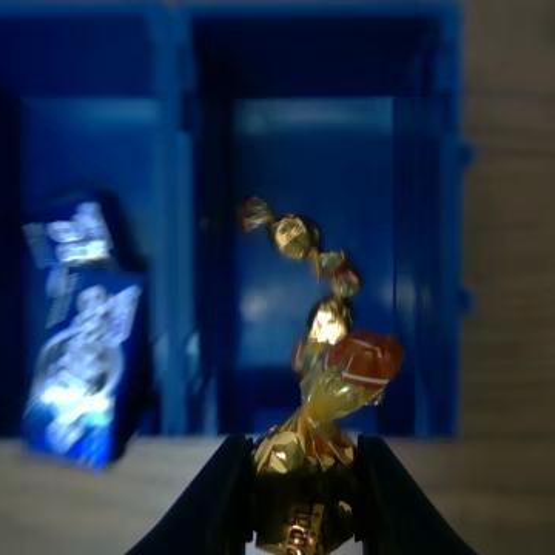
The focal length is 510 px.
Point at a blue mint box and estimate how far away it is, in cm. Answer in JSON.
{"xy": [88, 393], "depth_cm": 19.9}
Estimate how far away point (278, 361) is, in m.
0.255
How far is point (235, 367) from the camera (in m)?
0.250
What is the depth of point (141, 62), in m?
0.208
